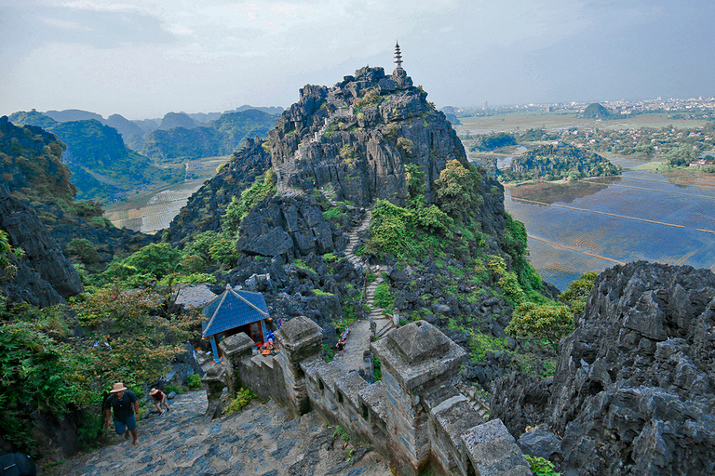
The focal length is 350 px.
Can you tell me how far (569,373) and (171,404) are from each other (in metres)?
10.3

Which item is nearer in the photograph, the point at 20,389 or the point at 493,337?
the point at 20,389

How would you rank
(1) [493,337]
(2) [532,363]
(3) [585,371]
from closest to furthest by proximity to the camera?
(3) [585,371] < (2) [532,363] < (1) [493,337]

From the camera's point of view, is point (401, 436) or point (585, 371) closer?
point (401, 436)

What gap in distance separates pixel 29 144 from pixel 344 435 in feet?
186

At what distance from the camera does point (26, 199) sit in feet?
118

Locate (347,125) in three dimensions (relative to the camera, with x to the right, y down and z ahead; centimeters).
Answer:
(-92, -1067, 3300)

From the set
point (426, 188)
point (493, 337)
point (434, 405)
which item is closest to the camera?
point (434, 405)

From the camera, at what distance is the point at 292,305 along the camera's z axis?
15922 mm

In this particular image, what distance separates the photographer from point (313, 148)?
31062 mm

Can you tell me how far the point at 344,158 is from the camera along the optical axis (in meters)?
30.4

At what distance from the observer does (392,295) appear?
64.8 feet

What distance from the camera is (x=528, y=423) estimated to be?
7.42 meters

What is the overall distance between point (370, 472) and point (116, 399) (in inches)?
218

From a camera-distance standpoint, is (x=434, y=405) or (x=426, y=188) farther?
(x=426, y=188)

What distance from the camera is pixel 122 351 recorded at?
8883 mm

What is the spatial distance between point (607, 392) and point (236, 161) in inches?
2200

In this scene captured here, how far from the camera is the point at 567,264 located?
3816 cm

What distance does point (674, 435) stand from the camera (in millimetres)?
3869

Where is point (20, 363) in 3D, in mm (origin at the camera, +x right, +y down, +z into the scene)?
(-5276, 1972, 5469)

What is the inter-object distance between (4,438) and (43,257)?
49.1 feet

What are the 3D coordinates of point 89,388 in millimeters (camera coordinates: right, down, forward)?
(-5592, 3141, 7309)

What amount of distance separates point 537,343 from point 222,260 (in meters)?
19.3
